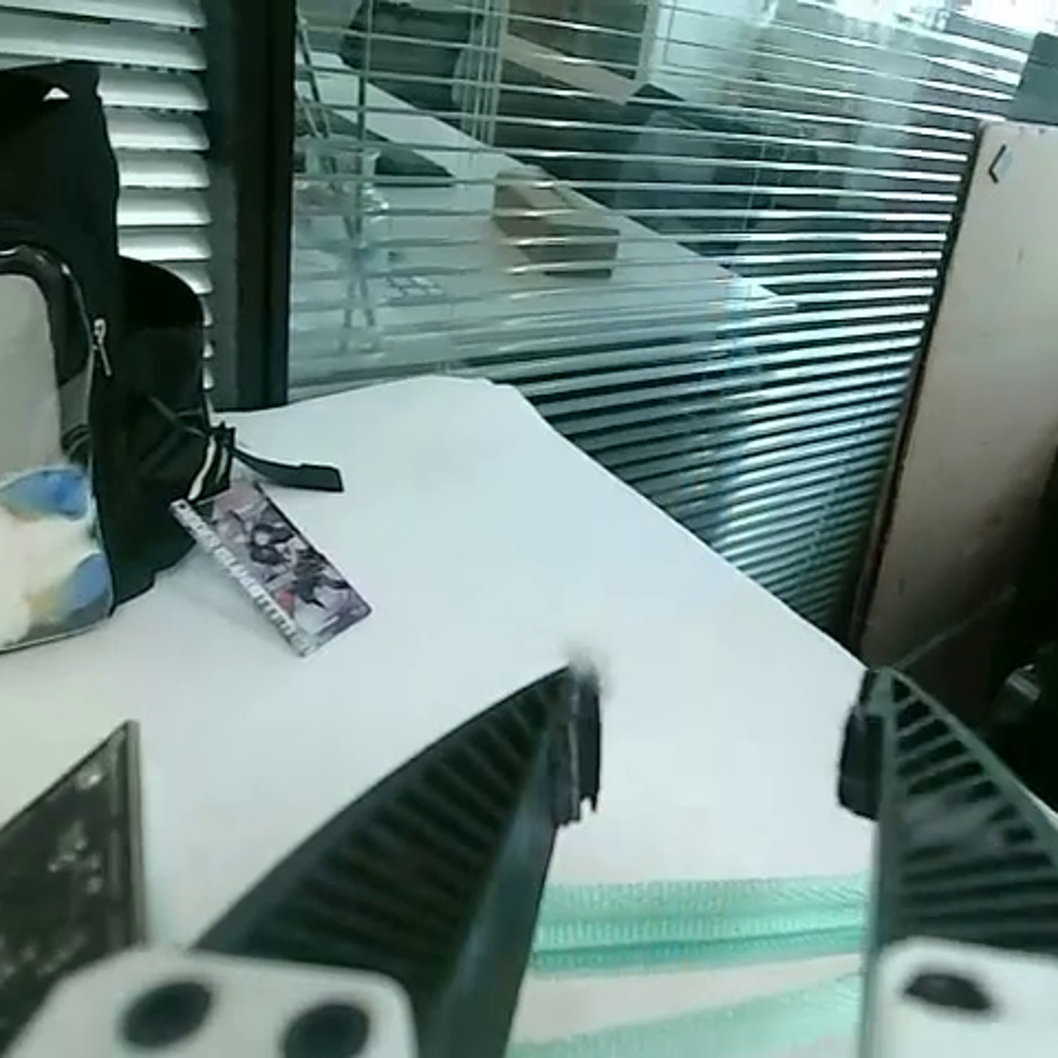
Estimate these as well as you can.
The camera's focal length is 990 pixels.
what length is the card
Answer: 94mm.
